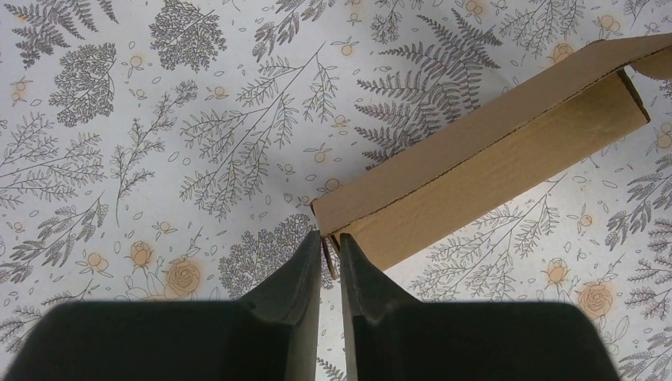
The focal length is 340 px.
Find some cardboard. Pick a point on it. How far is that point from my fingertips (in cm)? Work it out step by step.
Where the fingertips would meet: at (332, 237), depth ≈ 14.9 cm
Cardboard: at (572, 110), depth ≈ 17.8 cm
Forward = object depth − fingertip depth = 17.8 − 14.9 = 2.9 cm
Right of the fingertips ≈ 12.6 cm
Down from the fingertips ≈ -6.3 cm
Straight-line distance = √(forward² + right² + down²) = √(2.9² + 12.6² + (-6.3)²) = 14.4 cm
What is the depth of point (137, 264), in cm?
27.4
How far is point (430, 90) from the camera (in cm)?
27.2
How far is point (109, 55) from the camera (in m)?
0.27
